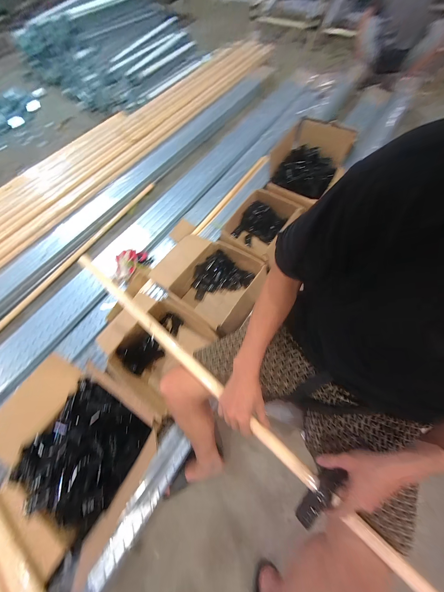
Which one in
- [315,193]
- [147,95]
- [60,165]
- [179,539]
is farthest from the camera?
[147,95]

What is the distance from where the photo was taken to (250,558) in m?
0.67

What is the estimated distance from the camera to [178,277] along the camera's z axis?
817 millimetres

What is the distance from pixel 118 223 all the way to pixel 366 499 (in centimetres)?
151.7

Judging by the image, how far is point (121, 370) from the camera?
2.314ft

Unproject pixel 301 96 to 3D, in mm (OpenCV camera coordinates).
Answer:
(633, -1600, 1608)

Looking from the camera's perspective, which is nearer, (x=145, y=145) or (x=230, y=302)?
(x=230, y=302)

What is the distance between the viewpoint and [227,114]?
150.2 cm

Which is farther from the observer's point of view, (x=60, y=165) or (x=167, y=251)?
(x=60, y=165)

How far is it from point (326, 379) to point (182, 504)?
739mm

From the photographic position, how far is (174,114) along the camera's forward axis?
144.0 centimetres

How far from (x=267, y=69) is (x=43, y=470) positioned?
114.86 inches

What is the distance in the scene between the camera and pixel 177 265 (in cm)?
83.8

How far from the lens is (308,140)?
1006mm

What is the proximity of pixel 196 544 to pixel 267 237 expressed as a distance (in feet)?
4.03

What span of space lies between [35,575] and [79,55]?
2.71 metres

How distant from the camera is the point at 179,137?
4.542ft

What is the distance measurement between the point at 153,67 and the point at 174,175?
961 millimetres

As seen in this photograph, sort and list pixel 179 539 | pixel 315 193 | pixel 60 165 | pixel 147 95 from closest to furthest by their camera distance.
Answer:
pixel 179 539 → pixel 315 193 → pixel 60 165 → pixel 147 95

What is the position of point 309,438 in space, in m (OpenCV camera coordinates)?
(0.209, 0.341, 0.481)

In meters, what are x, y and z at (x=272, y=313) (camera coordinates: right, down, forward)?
(0.103, 0.036, 0.410)

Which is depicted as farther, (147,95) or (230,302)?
(147,95)

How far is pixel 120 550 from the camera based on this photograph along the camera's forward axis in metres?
0.56
